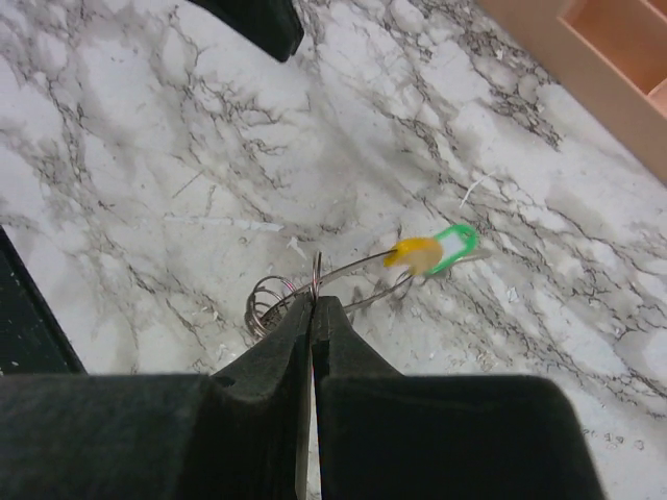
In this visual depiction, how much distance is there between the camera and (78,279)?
1.010 feet

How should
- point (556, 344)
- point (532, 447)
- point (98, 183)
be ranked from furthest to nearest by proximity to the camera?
point (98, 183) > point (556, 344) > point (532, 447)

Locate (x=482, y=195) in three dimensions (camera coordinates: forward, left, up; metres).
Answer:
(0.302, -0.108, 0.042)

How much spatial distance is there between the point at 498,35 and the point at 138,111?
11.83 inches

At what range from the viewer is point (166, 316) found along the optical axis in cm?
29.8

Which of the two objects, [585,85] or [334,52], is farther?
[334,52]

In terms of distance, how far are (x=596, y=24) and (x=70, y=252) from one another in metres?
0.426

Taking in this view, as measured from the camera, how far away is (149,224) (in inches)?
12.35

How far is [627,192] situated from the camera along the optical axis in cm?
29.5

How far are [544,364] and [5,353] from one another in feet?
1.266

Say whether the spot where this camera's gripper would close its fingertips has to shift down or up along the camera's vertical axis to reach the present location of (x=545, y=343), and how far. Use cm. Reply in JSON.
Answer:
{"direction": "down", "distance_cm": 4.4}

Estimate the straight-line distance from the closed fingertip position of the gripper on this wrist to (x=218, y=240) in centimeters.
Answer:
18.0

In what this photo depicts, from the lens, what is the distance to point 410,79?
325mm

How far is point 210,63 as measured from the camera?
340 millimetres

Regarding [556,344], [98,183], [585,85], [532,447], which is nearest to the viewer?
[532,447]

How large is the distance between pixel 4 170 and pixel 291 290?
0.259 m

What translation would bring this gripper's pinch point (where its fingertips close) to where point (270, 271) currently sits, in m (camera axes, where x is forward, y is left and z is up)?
(0.151, 0.041, 0.004)

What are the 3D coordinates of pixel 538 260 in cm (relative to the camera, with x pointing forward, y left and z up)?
(28.9, -14.4, -0.6)

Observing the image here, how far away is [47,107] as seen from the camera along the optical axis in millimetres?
342

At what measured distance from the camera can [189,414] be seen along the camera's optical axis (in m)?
0.032

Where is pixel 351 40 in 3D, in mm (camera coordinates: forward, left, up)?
(336, -13, 175)

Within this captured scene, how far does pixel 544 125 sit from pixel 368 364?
0.298 m

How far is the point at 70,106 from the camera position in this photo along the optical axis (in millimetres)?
340

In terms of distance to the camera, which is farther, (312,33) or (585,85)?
(312,33)

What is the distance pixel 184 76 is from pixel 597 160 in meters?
0.332

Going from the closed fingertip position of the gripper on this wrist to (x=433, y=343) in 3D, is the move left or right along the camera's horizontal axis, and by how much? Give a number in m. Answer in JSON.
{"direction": "right", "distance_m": 0.074}

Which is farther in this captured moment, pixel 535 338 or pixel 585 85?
pixel 585 85
